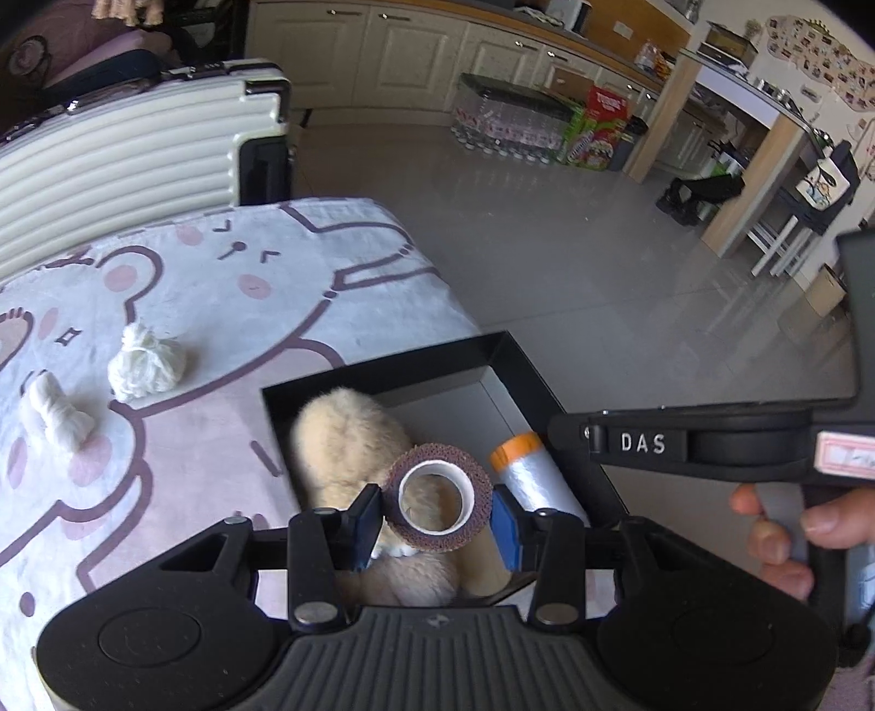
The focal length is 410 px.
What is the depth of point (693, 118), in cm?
111.3
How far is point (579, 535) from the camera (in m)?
0.09
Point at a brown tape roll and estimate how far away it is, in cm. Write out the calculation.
Location: (442, 460)
Endpoints: (397, 460), (475, 535)
Span in pixels = √((475 − 397)² + (535 − 460)²) = 108 px
Real span ≈ 3.6 cm
Depth = focal length × real span / span in pixels = 410 × 3.6 / 108 = 13.7 cm
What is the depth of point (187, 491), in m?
0.25
